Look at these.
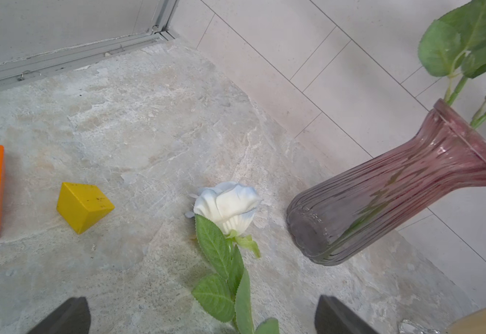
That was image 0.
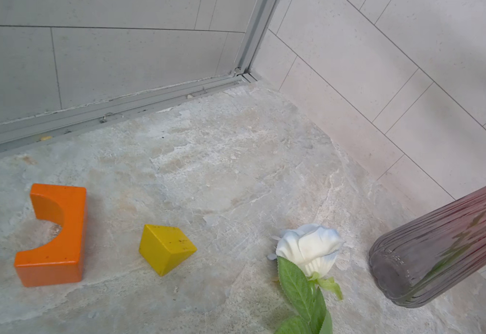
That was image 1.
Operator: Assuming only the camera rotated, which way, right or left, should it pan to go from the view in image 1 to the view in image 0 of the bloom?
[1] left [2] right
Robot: 2
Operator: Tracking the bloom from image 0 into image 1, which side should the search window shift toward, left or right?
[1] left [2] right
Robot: 2
